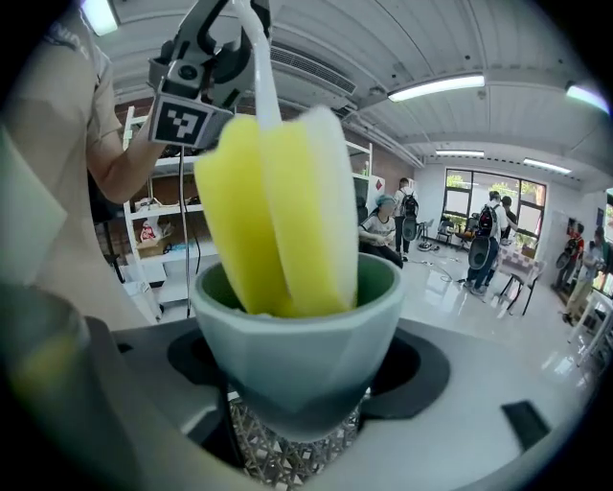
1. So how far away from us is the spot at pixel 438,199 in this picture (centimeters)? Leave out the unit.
378.1
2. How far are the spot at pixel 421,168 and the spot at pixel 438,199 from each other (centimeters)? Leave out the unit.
125.3
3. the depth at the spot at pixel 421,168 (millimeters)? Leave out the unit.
3952
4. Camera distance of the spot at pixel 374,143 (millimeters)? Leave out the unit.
2876
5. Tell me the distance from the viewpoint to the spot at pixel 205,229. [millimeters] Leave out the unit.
1659
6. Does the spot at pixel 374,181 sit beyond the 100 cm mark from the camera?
yes
